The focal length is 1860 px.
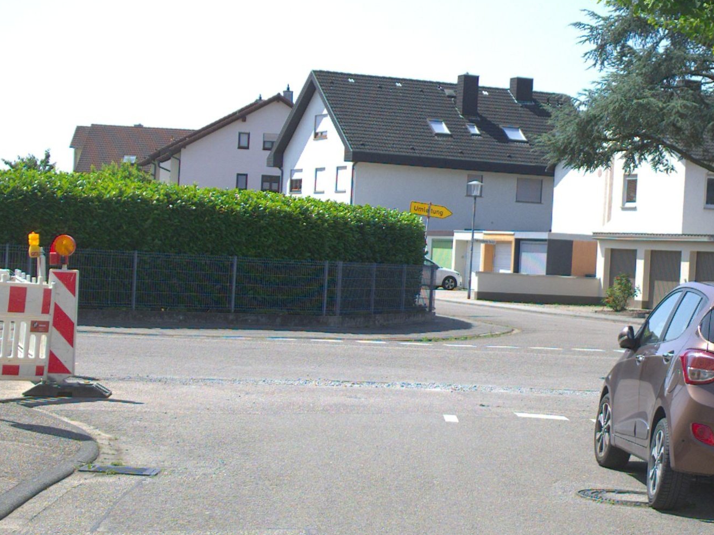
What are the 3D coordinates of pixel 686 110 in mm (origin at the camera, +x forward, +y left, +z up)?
(53127, -9431, 4458)

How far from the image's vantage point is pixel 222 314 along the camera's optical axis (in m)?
34.3

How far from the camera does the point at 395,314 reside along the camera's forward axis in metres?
38.6

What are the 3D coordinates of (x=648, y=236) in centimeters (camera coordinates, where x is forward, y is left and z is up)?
(6685, -1049, 111)

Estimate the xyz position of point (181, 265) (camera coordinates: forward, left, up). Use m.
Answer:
(34.02, 3.19, 0.03)

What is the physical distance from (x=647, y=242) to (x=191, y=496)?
56727 millimetres

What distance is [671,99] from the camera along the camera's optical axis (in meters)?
53.6

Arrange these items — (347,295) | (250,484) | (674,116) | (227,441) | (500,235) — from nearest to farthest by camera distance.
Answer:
(250,484) → (227,441) → (347,295) → (674,116) → (500,235)

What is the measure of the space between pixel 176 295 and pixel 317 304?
3321 millimetres

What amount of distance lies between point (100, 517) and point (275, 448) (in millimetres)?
4221

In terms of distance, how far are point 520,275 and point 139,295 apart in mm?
35649

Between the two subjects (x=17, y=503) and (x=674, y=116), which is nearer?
(x=17, y=503)

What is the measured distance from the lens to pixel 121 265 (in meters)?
33.2

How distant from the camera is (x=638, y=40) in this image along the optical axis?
57.1 m

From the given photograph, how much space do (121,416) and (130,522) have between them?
6169 mm

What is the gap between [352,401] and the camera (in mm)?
18896

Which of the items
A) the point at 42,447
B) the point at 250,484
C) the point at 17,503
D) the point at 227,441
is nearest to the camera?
the point at 17,503

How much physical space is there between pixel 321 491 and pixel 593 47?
48.7m

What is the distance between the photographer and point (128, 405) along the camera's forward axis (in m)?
18.2

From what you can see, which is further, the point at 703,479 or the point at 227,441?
the point at 227,441

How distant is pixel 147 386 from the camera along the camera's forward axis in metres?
19.3

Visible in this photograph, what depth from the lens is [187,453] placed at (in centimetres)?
1461

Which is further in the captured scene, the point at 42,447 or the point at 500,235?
the point at 500,235
